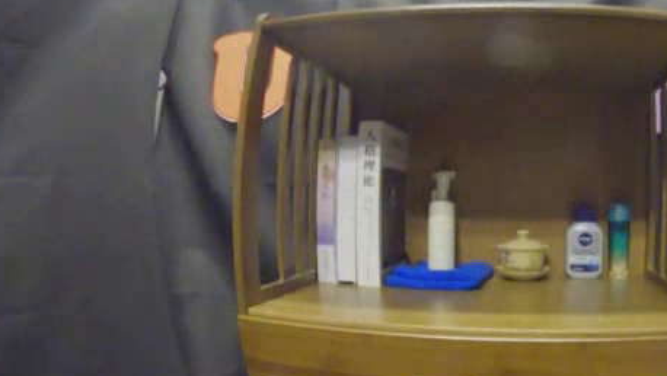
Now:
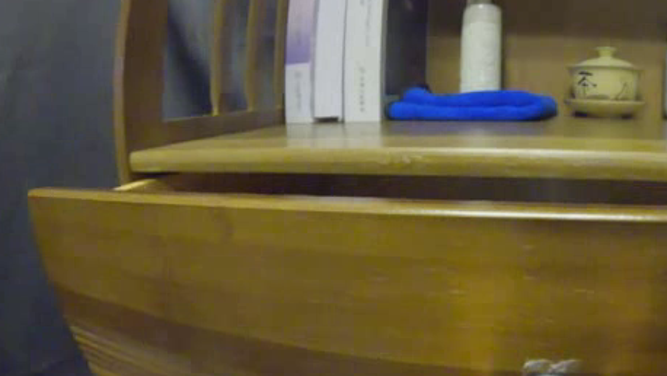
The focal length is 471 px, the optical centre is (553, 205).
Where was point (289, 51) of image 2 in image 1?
[318, 235]
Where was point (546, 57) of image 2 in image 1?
[485, 234]
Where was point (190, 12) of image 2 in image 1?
[209, 146]
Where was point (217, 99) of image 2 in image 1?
[283, 273]
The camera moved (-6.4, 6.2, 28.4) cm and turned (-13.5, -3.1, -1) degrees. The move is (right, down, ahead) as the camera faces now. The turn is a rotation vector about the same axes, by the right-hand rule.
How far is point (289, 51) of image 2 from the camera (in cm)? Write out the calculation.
Match in image 1: (318, 235)
Lens distortion: too large to triangulate
Depth ~ 38.0 cm
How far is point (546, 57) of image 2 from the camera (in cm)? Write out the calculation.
Match in image 1: (485, 234)
Lens distortion: too large to triangulate
Depth ~ 53.5 cm
